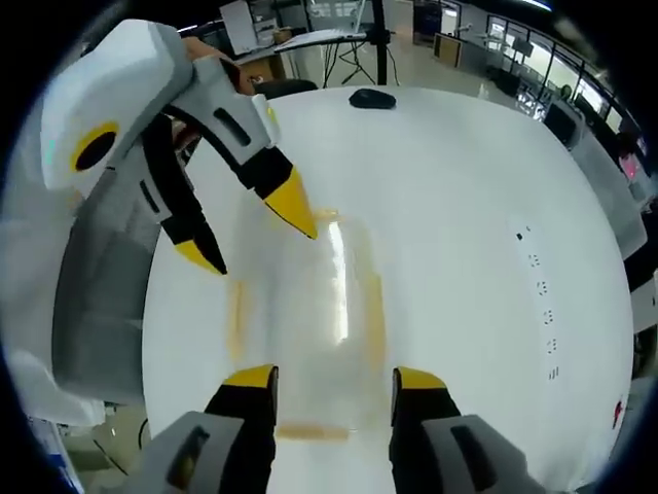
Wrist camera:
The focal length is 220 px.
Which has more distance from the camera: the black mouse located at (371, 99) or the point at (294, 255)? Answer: The black mouse located at (371, 99)
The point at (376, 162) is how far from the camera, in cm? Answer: 30 cm
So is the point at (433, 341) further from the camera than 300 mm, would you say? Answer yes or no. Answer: No
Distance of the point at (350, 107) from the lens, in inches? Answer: 15 in
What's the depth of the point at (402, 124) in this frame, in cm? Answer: 34 cm
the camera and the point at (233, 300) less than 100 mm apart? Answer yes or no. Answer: No
